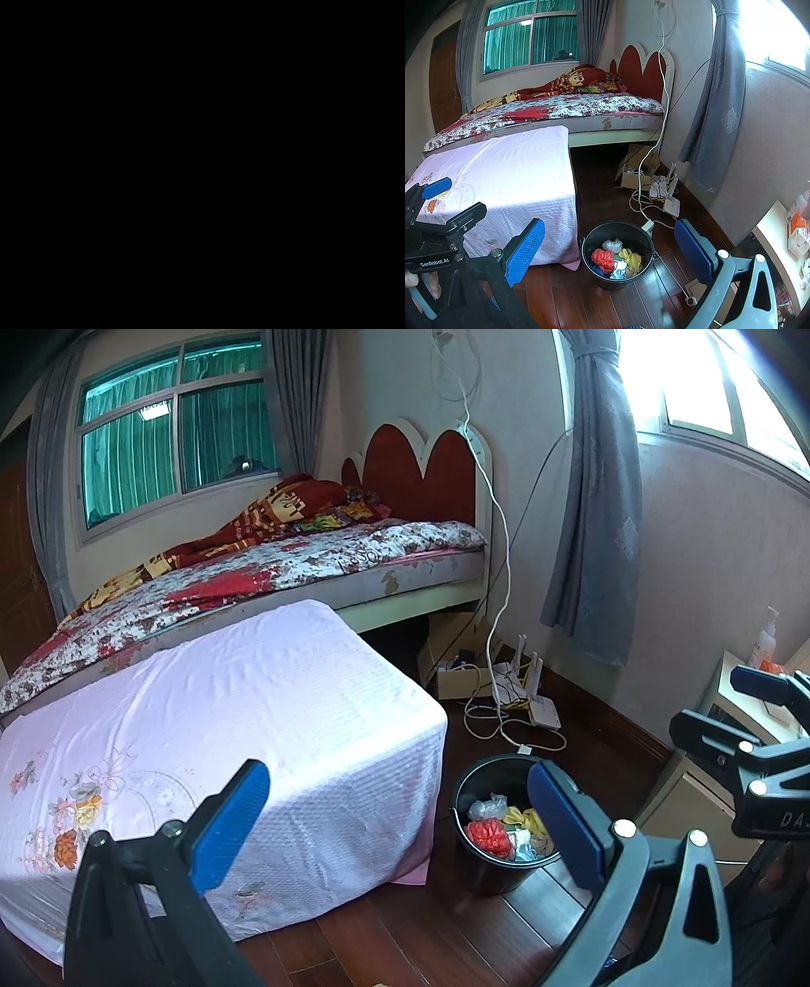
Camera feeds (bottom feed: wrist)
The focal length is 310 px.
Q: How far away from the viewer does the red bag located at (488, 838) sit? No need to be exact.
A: I'd say 50 cm.
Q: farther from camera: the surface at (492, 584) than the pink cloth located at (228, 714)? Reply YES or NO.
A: YES.
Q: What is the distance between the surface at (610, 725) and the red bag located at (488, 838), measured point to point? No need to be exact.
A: They're about 69 cm apart.
